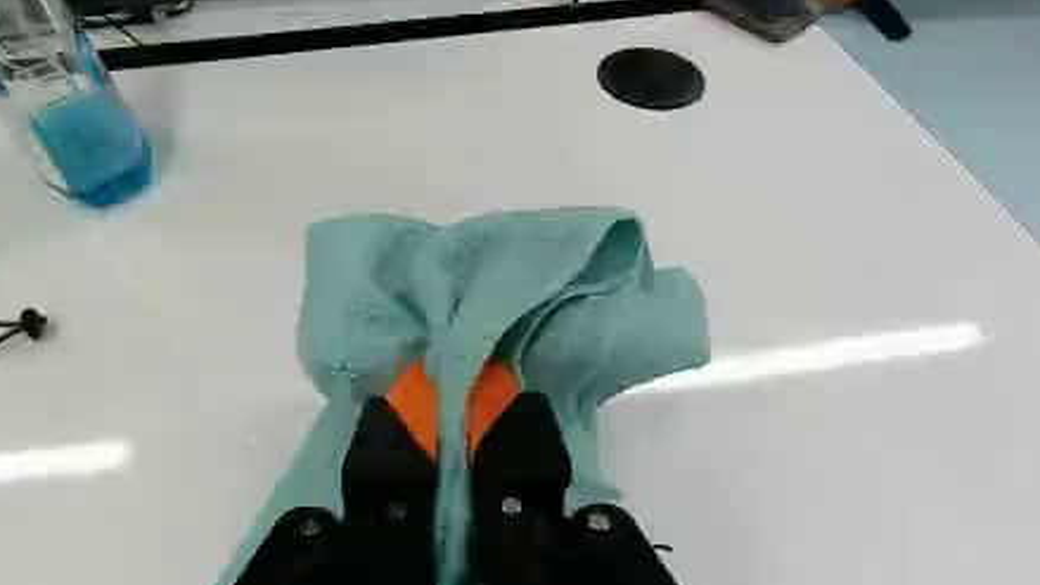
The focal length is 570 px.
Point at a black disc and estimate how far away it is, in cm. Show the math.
Pixel: (645, 76)
Opposite edges: (601, 70), (701, 87)
Span in the image = √((701 - 601)² + (87 - 70)²) = 101 px
Actual span ≈ 8.5 cm
Depth = focal length × actual span / span in the image = 570 × 8.5 / 101 = 48.0 cm
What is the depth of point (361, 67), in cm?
49.9
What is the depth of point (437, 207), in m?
0.398
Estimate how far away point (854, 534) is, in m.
0.267
